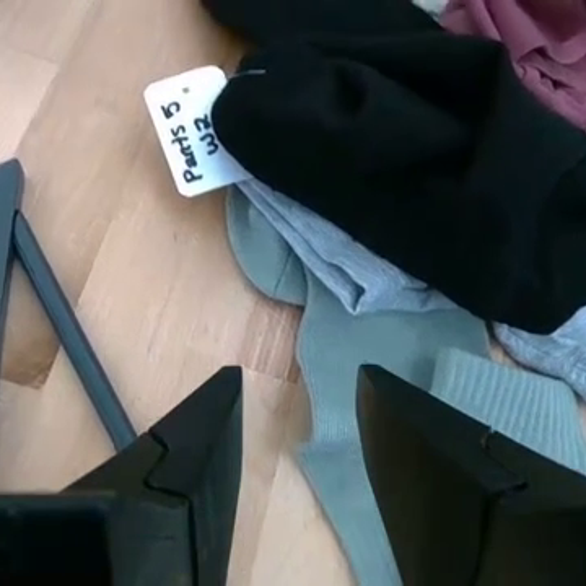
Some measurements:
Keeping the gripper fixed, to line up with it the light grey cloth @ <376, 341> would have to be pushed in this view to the left.
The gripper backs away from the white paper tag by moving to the right.
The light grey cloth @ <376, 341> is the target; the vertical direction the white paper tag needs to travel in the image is down.
